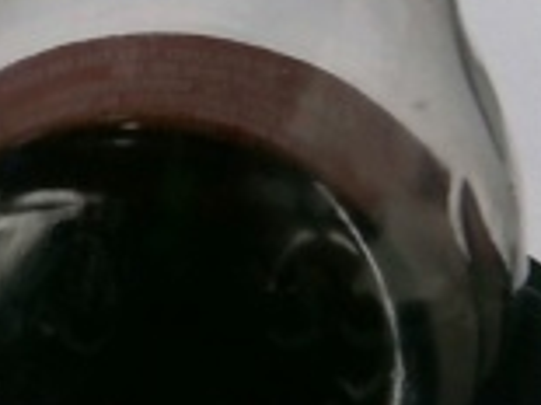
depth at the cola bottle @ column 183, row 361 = 0.06 meters
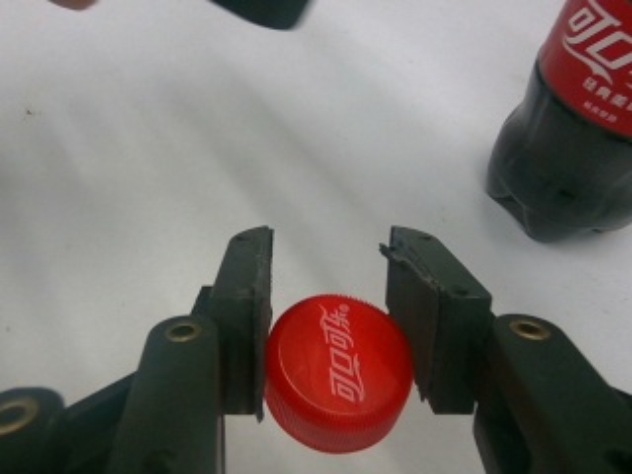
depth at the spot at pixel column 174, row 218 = 0.20 meters
